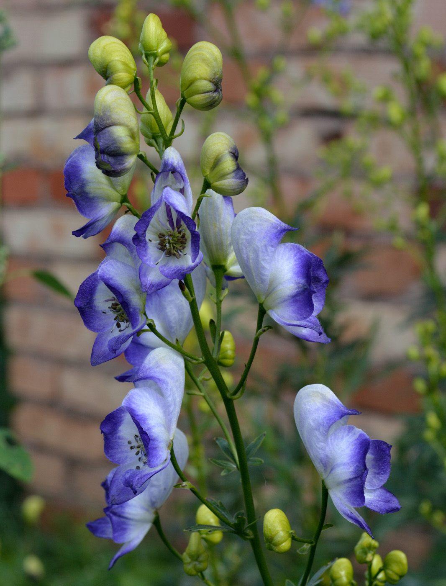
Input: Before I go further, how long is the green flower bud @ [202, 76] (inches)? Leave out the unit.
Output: 0.7
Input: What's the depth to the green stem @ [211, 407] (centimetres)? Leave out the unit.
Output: 23.0
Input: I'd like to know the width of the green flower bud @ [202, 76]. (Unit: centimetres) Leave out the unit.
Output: 1.1
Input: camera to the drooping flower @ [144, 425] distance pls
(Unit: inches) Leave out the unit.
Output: 8.3
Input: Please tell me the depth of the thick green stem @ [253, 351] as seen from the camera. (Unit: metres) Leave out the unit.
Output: 0.222
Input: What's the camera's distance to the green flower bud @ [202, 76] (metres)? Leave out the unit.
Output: 0.228
